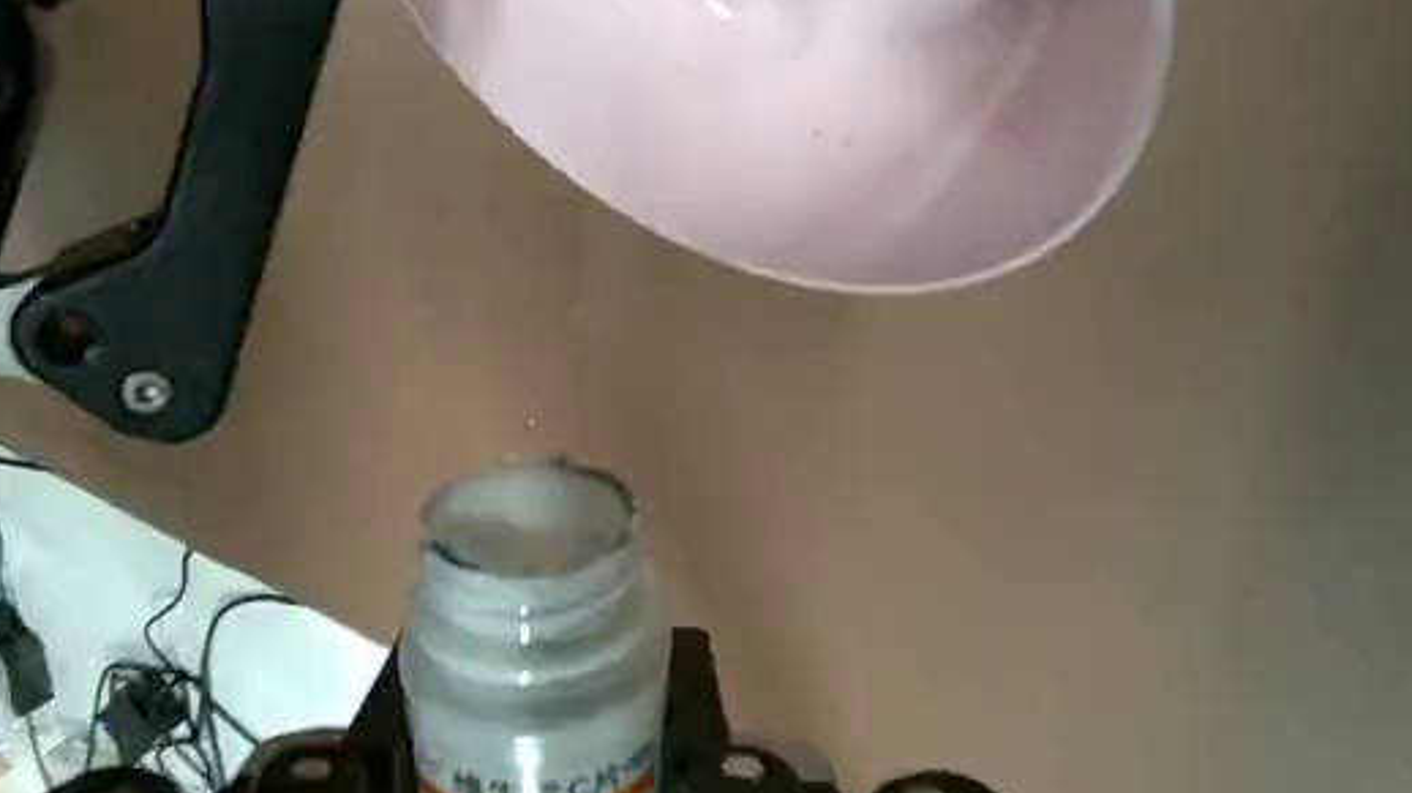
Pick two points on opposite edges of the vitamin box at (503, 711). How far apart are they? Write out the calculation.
Actual size ~ 3.1 cm
Edges: (404, 706), (662, 720)
Size in the image = sqrt((662 - 404)**2 + (720 - 706)**2) = 258 px
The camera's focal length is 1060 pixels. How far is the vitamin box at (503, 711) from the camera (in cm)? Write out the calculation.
Distance from the camera = focal length * actual size / size in the image = 1060 * 3.1 / 258 = 12.7 cm
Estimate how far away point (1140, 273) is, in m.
0.319
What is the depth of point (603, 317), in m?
0.443
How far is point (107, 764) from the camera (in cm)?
95.6
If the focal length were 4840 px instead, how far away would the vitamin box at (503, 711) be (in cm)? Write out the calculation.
Distance from the camera = focal length * actual size / size in the image = 4840 * 3.1 / 258 = 58.2 cm
